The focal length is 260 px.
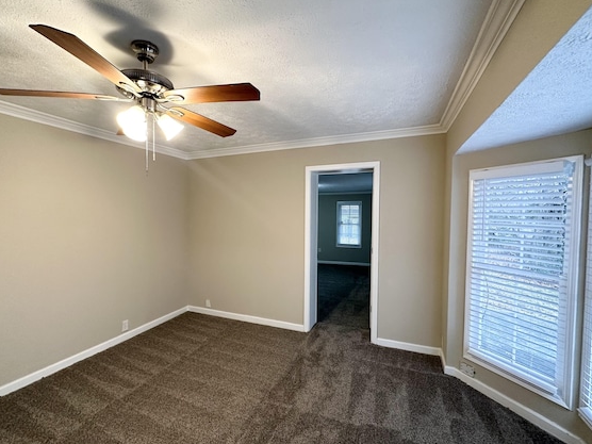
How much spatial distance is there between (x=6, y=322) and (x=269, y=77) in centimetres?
295

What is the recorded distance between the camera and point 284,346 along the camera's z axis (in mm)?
2963

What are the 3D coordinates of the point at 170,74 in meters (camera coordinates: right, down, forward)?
(-0.84, -0.98, 1.69)

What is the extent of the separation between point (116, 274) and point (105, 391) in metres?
1.26

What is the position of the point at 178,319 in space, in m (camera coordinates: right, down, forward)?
(-1.72, 1.42, 3.61)

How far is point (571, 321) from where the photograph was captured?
1.78 metres

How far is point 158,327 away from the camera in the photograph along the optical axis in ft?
11.0

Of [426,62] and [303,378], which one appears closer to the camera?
[426,62]

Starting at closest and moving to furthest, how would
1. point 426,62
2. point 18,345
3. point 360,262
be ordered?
1. point 426,62
2. point 18,345
3. point 360,262

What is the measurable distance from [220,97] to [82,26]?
74cm

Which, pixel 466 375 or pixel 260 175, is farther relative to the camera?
pixel 260 175

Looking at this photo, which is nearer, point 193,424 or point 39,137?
point 193,424

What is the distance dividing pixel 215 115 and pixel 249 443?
260 centimetres

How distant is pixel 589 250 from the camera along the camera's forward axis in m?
1.71

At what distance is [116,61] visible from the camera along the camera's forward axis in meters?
1.53

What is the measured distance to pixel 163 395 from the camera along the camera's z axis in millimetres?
2095

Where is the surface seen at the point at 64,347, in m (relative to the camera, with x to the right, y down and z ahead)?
(-2.33, 1.26, 2.45)

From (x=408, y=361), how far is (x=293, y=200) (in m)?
2.22

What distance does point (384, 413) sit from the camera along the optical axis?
1986 mm

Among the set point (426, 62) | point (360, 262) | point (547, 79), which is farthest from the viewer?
point (360, 262)

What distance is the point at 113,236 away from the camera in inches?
114

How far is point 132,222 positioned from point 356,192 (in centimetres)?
651

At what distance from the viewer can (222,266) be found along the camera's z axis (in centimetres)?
378
